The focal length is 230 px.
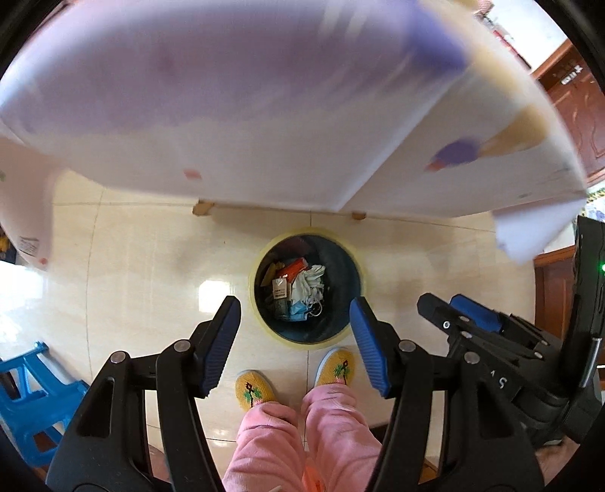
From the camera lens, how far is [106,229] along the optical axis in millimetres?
620

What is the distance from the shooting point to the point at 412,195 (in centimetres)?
16.7

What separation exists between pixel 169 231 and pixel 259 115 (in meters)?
0.694

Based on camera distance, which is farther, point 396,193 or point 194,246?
point 194,246

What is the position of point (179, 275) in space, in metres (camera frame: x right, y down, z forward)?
(-0.366, 0.112, 0.644)

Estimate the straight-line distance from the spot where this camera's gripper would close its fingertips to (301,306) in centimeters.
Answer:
53.7

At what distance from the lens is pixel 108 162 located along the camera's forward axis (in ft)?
0.361

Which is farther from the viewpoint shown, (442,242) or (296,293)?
(442,242)

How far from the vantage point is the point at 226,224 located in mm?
699

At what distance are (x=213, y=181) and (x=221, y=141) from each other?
1.94 inches

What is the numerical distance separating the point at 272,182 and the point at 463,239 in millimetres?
1023

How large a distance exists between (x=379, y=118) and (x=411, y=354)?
3.80 inches

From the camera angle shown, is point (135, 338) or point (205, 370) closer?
point (205, 370)

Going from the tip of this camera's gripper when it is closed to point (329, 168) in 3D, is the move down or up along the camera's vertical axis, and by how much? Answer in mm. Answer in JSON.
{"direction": "up", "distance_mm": 78}

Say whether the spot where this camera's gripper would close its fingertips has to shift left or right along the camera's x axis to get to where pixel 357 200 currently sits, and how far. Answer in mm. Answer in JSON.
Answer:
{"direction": "right", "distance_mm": 49}

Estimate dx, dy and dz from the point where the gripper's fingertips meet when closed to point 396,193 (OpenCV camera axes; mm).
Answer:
(76, -70, 37)

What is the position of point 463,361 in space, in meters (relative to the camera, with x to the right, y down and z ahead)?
(0.058, 0.043, 0.058)

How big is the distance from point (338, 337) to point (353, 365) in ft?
0.958

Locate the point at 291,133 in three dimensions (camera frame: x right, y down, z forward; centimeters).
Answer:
(-0.3, -5.1, 10.4)

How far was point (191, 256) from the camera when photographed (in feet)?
2.172

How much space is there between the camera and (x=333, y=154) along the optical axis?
12.2 cm

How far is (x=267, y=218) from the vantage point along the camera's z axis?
0.724 metres

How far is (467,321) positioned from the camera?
0.111 m

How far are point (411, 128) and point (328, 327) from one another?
51.2 centimetres

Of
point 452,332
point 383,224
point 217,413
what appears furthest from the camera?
point 383,224

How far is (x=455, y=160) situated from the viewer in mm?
113

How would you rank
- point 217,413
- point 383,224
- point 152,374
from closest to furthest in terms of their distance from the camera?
point 152,374
point 217,413
point 383,224
